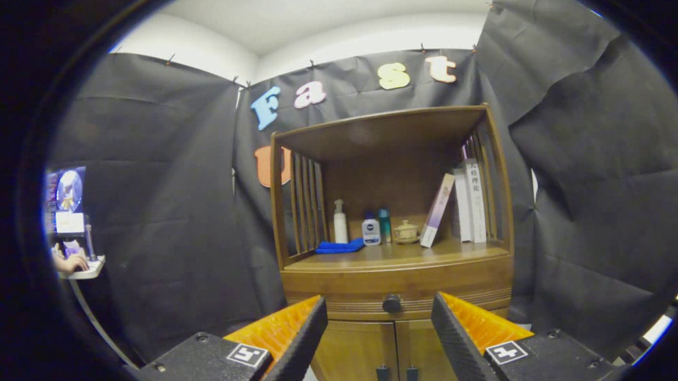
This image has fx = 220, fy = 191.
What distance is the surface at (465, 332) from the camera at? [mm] 75mm
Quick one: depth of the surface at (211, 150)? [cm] 125.1cm
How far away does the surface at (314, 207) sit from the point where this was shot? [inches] 30.1in
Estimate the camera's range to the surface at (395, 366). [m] 0.375m
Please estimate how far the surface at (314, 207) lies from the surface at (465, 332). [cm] 70.4cm
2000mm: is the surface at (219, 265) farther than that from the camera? No
